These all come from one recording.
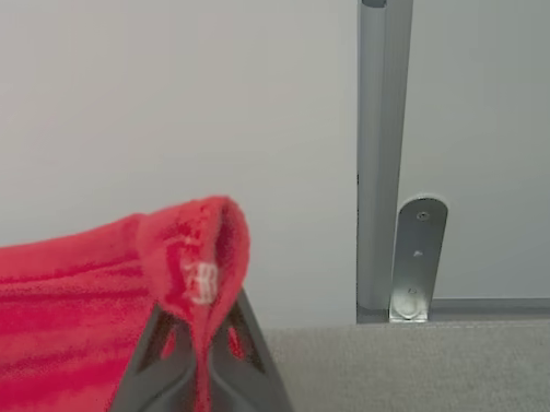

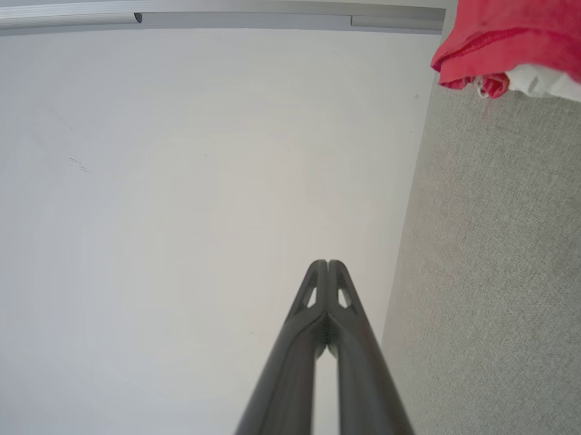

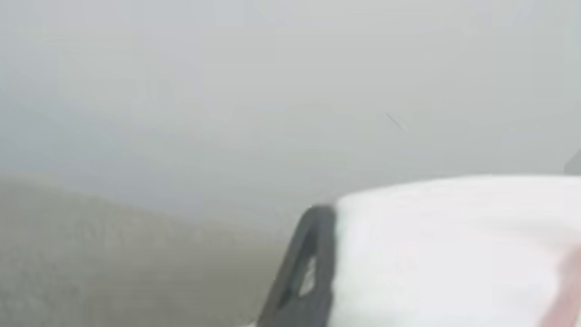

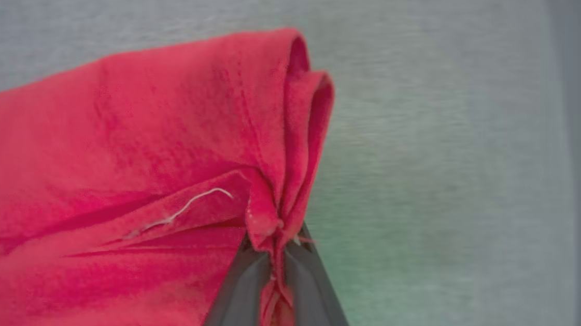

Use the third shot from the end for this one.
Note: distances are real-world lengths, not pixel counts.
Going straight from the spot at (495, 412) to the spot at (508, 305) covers 83 mm.
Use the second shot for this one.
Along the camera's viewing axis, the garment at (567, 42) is 86 mm out.
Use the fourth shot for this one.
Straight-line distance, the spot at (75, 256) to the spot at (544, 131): 274 mm.
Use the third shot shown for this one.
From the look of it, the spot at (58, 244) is 282 mm from the camera.
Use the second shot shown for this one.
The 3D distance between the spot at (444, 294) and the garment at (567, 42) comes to 240 mm.
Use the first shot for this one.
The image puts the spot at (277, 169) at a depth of 476 mm.
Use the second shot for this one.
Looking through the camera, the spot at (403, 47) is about 499 mm away.
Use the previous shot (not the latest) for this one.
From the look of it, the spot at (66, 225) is 292 mm from the camera.
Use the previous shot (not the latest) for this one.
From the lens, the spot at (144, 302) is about 276 mm away.
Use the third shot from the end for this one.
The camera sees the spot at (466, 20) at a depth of 158 mm.
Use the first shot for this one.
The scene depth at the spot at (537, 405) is 279 mm.
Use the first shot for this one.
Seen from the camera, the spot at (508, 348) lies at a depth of 307 mm.
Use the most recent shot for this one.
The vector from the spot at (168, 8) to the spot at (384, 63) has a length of 131 mm.
